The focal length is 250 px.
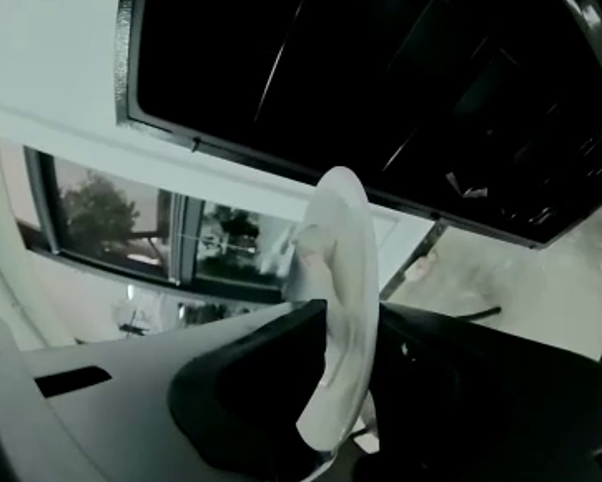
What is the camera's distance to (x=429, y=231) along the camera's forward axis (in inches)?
38.14

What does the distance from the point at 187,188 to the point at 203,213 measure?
1.603 ft

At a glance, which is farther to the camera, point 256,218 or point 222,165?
point 256,218

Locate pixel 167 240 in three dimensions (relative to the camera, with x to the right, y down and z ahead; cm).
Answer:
(-69.6, 1.6, 128.8)

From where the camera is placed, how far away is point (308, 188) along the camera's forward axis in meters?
0.761

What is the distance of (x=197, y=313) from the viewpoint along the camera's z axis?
1.775 m

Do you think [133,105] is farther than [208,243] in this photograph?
No

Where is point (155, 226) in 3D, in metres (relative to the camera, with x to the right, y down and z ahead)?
(-0.732, -0.047, 1.225)

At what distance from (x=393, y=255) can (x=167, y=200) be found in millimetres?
1039

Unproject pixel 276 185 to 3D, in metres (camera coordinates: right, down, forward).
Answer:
(-0.074, -0.164, 0.747)

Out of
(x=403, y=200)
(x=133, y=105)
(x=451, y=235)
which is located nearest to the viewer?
(x=133, y=105)

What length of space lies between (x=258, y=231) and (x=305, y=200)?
61.7 centimetres

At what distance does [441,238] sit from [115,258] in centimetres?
170.3

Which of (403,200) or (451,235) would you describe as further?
(451,235)

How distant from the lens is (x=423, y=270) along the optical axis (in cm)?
105.1

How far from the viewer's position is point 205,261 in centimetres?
146.7

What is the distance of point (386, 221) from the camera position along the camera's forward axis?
0.889 m

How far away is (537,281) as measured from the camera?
578mm

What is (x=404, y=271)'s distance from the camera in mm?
1124

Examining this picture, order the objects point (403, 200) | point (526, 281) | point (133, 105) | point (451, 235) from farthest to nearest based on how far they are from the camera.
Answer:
point (451, 235)
point (526, 281)
point (403, 200)
point (133, 105)

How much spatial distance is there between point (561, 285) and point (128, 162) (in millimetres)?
1296

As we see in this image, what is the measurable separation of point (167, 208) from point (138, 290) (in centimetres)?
71.7

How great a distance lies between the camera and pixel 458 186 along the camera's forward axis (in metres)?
0.429
